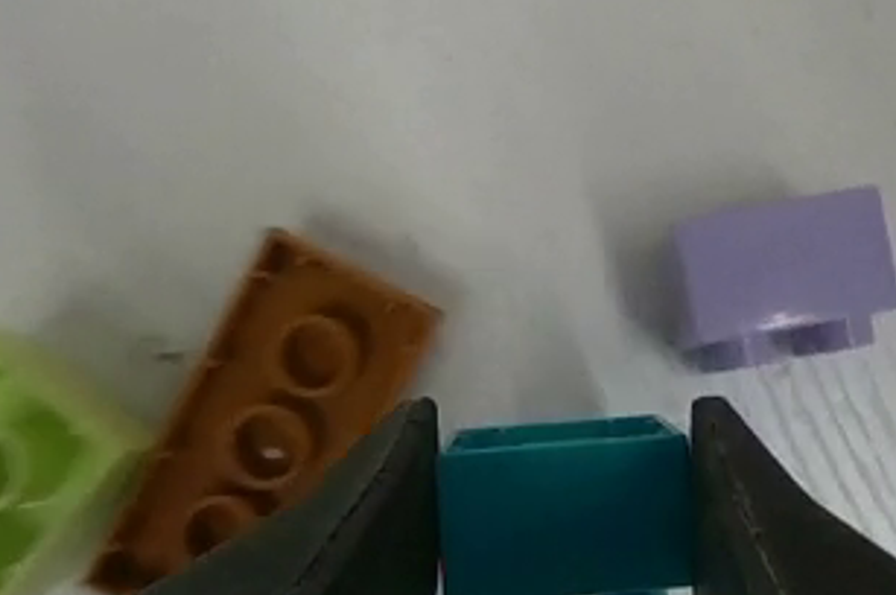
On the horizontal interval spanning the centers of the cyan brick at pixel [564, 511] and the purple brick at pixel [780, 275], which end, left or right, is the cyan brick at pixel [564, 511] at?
Left
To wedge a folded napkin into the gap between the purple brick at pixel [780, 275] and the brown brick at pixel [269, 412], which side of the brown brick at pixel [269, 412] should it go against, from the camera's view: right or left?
Right
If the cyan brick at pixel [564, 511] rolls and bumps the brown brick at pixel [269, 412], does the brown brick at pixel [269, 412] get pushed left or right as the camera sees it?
Left
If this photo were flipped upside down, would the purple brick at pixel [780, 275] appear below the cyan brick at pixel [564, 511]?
Yes
